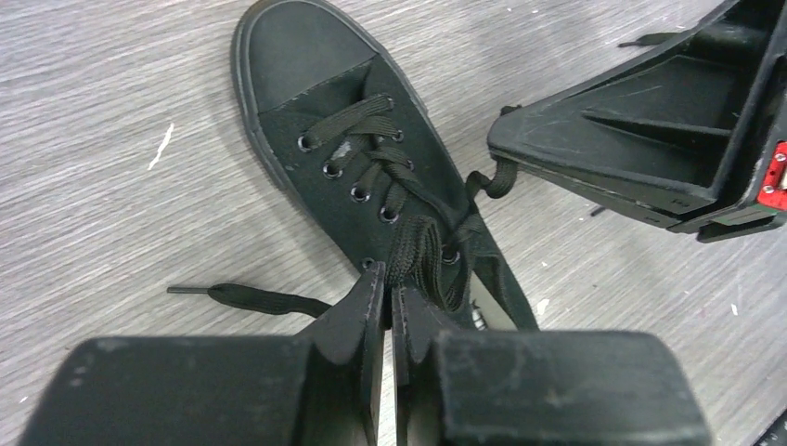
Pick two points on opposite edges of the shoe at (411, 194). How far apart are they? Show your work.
Physical size ≈ 18.9 cm
Opposite edges: (234, 37), (523, 293)
Size in the image = √((523 - 234)² + (293 - 37)²) = 386 px
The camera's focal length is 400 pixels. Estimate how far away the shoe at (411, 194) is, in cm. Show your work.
Distance from the camera = focal length × physical size / size in the image = 400 × 18.9 / 386 = 19.6 cm
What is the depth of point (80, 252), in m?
0.19
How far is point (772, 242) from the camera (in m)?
0.34
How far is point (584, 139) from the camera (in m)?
0.15
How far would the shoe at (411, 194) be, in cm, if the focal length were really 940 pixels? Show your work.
Distance from the camera = focal length × physical size / size in the image = 940 × 18.9 / 386 = 46.0 cm
